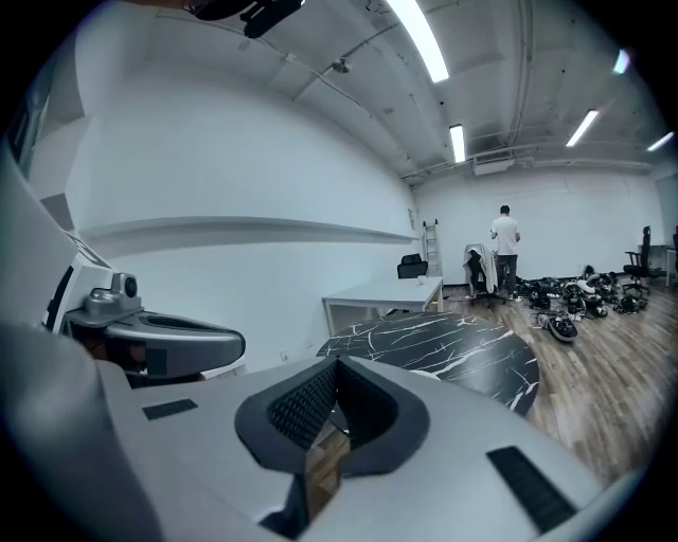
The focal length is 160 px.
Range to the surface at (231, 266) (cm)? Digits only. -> 99.8
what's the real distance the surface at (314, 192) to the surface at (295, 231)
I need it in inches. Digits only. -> 16.7
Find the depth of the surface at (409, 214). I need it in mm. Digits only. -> 3624
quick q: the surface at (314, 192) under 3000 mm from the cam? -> Yes
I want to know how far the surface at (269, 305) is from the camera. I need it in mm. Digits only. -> 1193
